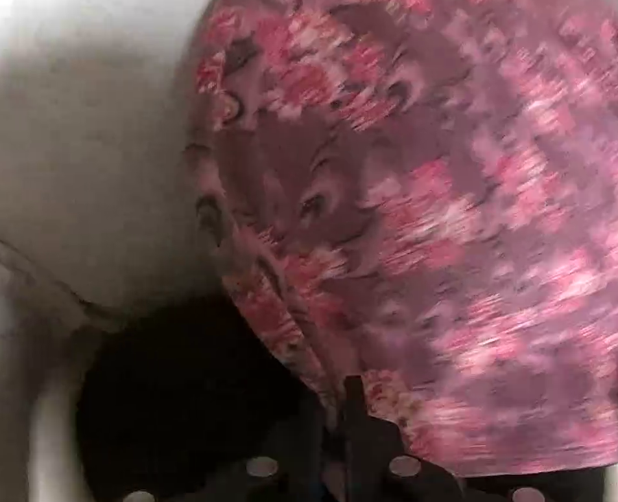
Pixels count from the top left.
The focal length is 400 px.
what depth is the surface at [436, 138] at
(Unit: metres) about 0.16 m
The surface at [330, 291] closer than 0.3 m to the lens? Write 1 for yes and 0 for no. 1
Can you estimate how far the surface at [99, 175] is from the surface at [310, 65] in metres? about 0.11 m
Tell me the distance between the camera and the surface at [380, 255]. (Unit: metres) about 0.17 m
Could you estimate how far the surface at [518, 263] is from the camera in metres? about 0.17 m
The surface at [292, 153] — depth in metres? about 0.16 m
Find the depth of the surface at [99, 175]. (Unit: metres) about 0.17 m
